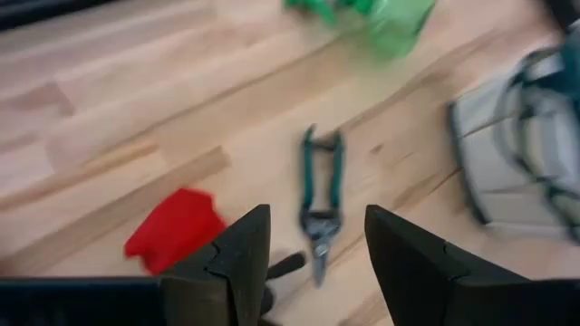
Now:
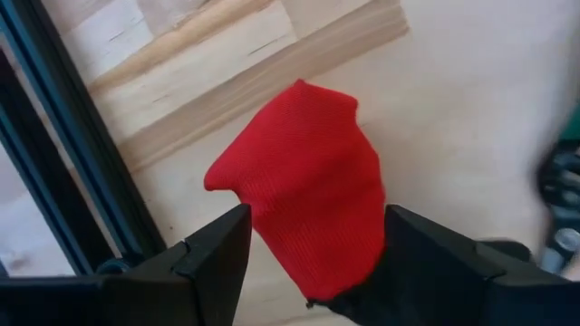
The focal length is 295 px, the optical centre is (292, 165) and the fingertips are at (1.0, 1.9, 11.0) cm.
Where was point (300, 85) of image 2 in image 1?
[181, 191]
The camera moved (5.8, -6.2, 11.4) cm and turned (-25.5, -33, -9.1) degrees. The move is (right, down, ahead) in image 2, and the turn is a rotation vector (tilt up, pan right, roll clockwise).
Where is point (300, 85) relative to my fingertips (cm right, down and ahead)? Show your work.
In image 1: (181, 191)
Lens distortion: small
Without the rotation = (181, 191) rotated by (25.5, 33, 9.1) degrees = (366, 49)
Parallax in x = 366 − 300 = 66 px
Pixels from centre = 366 − 292 = 74 px
Depth = (focal length × move right − pixels from centre × move ahead) / parallax = (295 × 5.8 − 74 × 11.4) / 66 = (1711 − 843.6) / 66 = 867.4 / 66 = 13.1 cm
Right of the camera = (x − centre x) × depth / focal length = (300 − 292) × 13.1 / 295 = 0.4 cm
Down from the camera = (y − centre y) × depth / focal length = (85 − 165) × 13.1 / 295 = -3.6 cm
Offset = (right, down, depth) − fingertips = (0.4, -3.6, 13.1) − (1.0, 1.9, 11.0) = (-0.6, -5.5, 2.1) cm
Would the fingertips close on that exact spot? no
